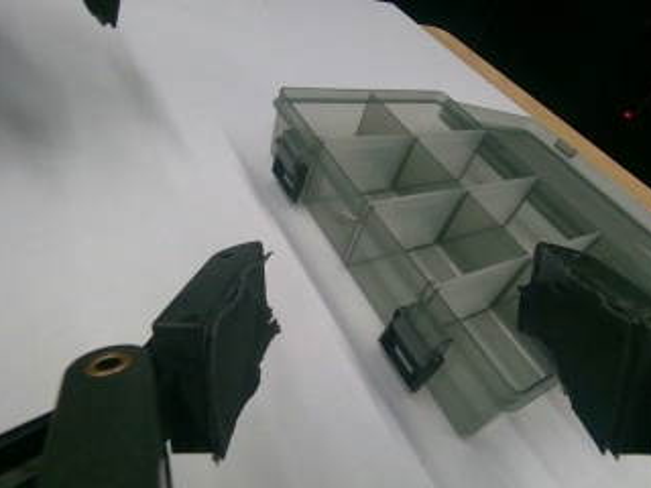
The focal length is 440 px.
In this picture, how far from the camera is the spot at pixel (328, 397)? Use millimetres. 172 millimetres.
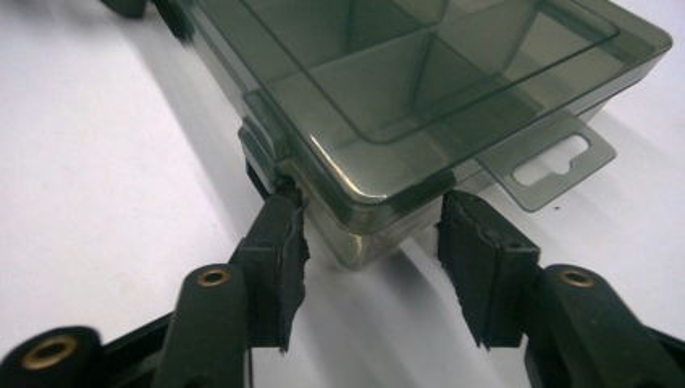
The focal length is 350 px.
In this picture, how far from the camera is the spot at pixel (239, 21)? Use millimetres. 97 millimetres.
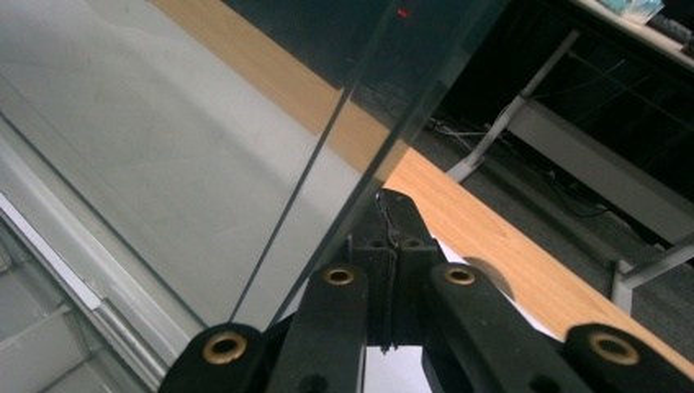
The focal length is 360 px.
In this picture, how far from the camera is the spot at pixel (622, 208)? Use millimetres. 1337 millimetres.
